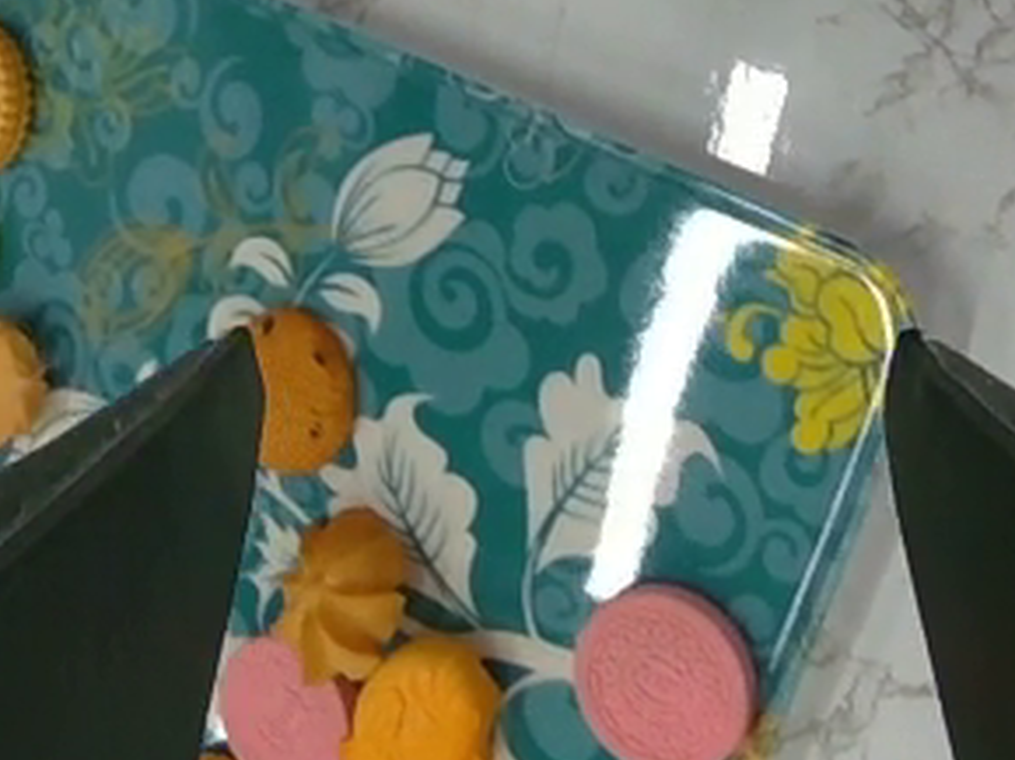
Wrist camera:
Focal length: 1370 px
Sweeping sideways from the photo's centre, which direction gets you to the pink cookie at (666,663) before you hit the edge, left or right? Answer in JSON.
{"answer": "right"}
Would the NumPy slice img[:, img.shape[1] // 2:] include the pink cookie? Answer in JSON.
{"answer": "yes"}
